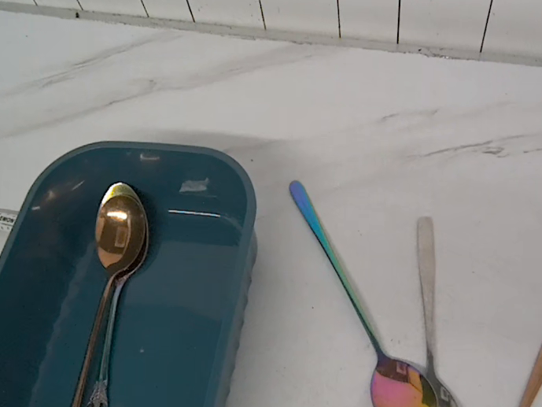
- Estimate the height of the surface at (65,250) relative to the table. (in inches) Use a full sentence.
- The surface at (65,250) is 1 inch above the table.
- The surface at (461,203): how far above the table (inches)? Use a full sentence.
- The surface at (461,203) is 0 inches above the table.
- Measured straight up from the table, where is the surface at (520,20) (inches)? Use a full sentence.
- Relative to the table, the height of the surface at (520,20) is 1 inch.
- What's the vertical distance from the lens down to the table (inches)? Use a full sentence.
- The lens's height over the table is 14 inches.
